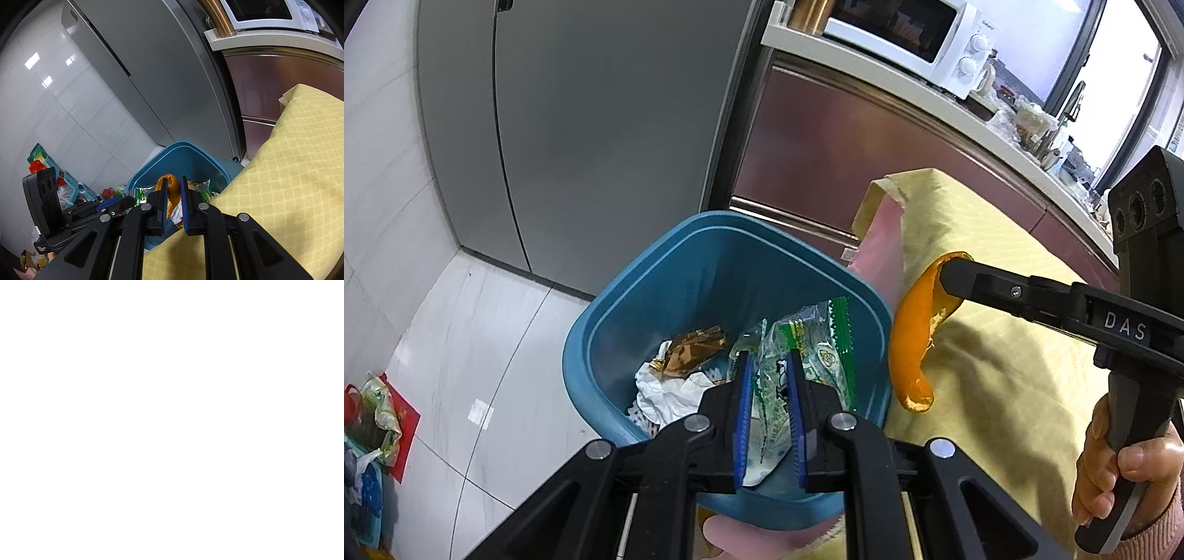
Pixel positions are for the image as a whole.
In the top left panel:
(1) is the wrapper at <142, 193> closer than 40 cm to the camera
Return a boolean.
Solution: true
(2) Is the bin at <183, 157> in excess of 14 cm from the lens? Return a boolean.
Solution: true
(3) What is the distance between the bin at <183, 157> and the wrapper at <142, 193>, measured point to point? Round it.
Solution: 16 cm
